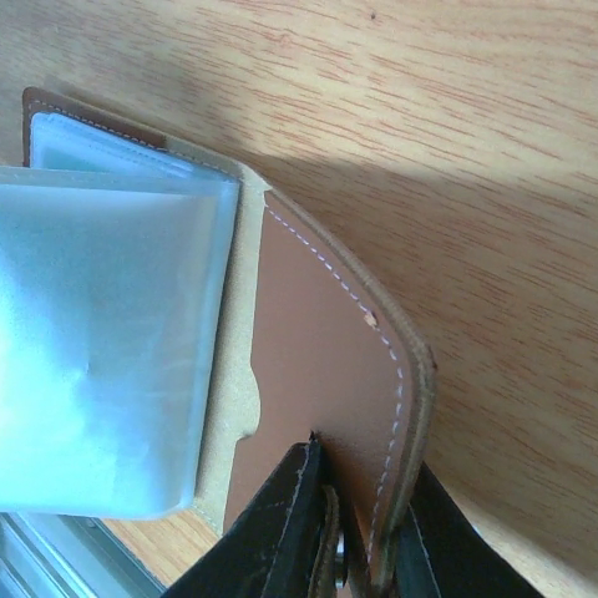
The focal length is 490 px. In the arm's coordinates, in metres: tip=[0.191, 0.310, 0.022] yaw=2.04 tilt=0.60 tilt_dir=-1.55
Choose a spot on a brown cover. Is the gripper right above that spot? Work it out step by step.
Brown cover: at (343, 364)
Going straight down, the gripper lands at: (352, 469)
Gap right in the image ≈ 0.001 m
Gap up in the image ≈ 0.023 m
Image right, in the arm's axes = (cos(yaw), sin(yaw)) = (cos(2.04), sin(2.04)) = (-0.452, 0.892)
Image up, in the arm's axes = (-sin(yaw), cos(yaw)) = (-0.892, -0.452)
Move = gap right · image right + gap up · image up = 0.001 · (-0.452, 0.892) + 0.023 · (-0.892, -0.452) = (-0.021, -0.010) m
Goal = tip + move = (0.191, 0.310) + (-0.021, -0.010) = (0.170, 0.300) m
Length of the move = √((-0.021)² + (-0.010)²) = 0.023 m
Lined up (within 0.02 m)? 0.023 ≥ 0.02, so no
